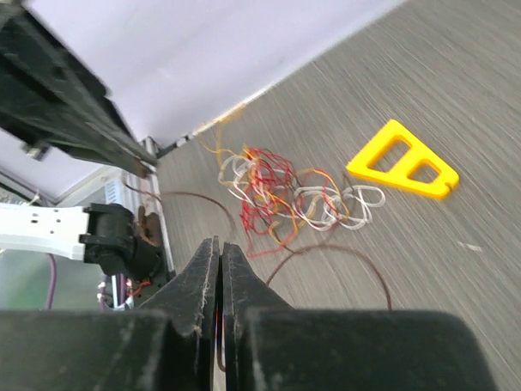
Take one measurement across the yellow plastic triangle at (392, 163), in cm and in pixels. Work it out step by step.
True size ≈ 11.6 cm
Edge pixels: (368, 143), (434, 198)
Apparent size = √((434 - 368)² + (198 - 143)²) = 86 px
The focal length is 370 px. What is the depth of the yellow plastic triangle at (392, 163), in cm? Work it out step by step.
Distance from the camera = focal length × true size / apparent size = 370 × 11.6 / 86 = 49.9 cm
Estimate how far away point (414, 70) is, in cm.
55.8
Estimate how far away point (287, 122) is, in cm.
63.6
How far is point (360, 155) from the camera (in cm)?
51.7
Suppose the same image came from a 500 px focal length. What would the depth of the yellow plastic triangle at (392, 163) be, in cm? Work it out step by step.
Distance from the camera = focal length × true size / apparent size = 500 × 11.6 / 86 = 67.4 cm
